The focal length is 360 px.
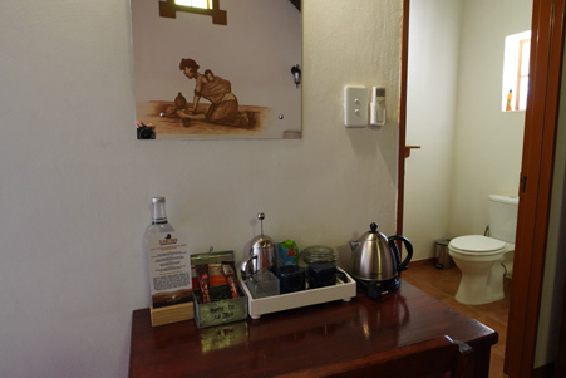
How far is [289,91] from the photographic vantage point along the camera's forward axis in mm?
1128

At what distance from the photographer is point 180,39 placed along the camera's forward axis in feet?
3.38

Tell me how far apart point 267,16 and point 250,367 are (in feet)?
3.08

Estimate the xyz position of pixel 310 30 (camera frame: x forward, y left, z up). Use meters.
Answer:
(1.13, -0.09, 0.49)

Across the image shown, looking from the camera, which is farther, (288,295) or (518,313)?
(518,313)

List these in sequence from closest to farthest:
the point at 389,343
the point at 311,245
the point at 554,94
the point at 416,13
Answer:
the point at 389,343, the point at 311,245, the point at 554,94, the point at 416,13

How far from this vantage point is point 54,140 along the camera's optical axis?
985 millimetres

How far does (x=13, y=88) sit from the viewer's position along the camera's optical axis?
95 centimetres

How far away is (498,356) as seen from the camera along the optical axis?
2.01 metres

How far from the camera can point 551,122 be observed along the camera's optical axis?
1528 millimetres

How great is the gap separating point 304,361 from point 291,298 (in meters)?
0.23

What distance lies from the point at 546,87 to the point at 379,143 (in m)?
0.97

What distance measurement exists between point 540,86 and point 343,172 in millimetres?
1136

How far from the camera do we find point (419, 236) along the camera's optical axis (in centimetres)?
330

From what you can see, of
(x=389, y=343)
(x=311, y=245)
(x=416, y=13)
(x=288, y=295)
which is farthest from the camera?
(x=416, y=13)

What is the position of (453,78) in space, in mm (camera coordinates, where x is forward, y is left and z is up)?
(3231, -1611, 1039)

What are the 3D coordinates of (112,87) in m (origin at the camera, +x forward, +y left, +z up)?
(1.00, 0.43, 0.26)

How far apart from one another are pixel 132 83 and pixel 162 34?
0.15 m

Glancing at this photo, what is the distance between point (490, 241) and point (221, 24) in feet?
7.99

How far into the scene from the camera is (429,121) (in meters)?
3.19

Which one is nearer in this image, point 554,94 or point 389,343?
point 389,343

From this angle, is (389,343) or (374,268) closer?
(389,343)

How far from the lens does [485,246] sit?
246 cm
